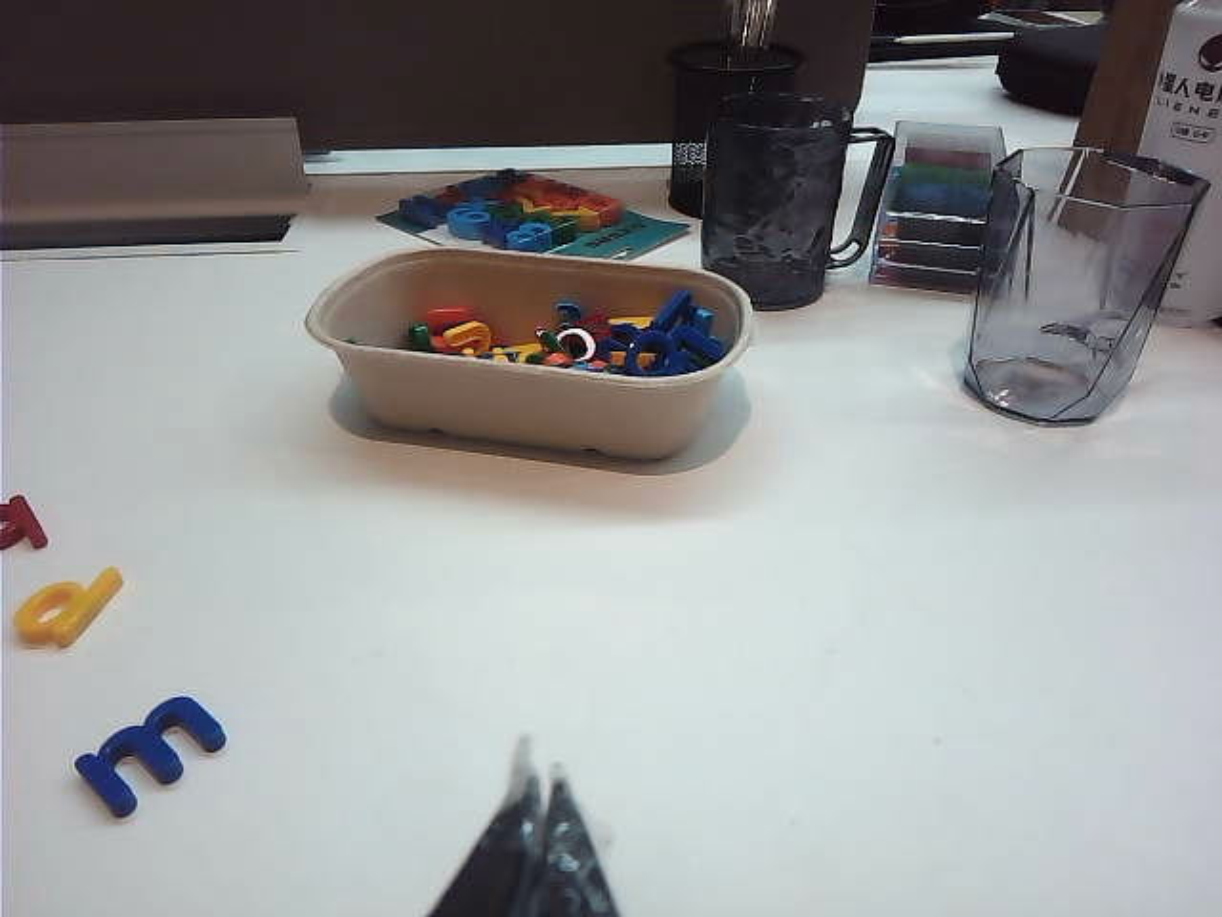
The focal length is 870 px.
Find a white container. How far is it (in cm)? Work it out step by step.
Location: (464, 396)
Endpoints: (307, 327), (725, 370)
Size in the image = √((725 - 307)² + (370 - 327)²) = 420 px
Actual size ≈ 17.1 cm
Depth = focal length · actual size / size in the image = 870 · 17.1 / 420 = 35.4 cm
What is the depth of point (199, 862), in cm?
22.1
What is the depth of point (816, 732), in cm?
25.4
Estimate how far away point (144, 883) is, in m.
0.216
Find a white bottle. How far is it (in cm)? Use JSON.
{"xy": [1180, 134], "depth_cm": 42.1}
